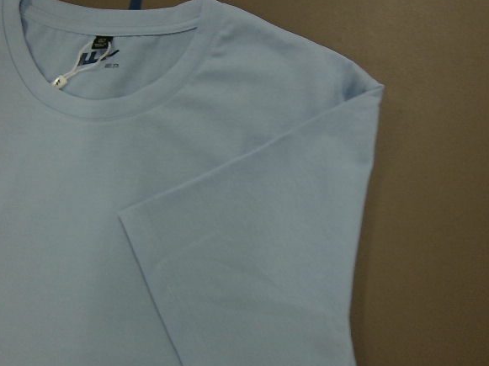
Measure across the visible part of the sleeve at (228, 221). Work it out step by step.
True span ~ 18.4 cm
Edge pixels: (120, 221), (360, 221)
Span in the image = 360 - 120 = 240 px
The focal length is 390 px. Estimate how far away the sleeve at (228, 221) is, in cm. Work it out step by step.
Depth = focal length * true span / span in the image = 390 * 18.4 / 240 = 29.9 cm
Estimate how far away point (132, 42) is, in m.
0.328
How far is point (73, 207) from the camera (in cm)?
31.2
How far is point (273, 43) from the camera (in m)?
0.317
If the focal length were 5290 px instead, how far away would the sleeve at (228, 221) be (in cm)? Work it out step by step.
Depth = focal length * true span / span in the image = 5290 * 18.4 / 240 = 405.6 cm
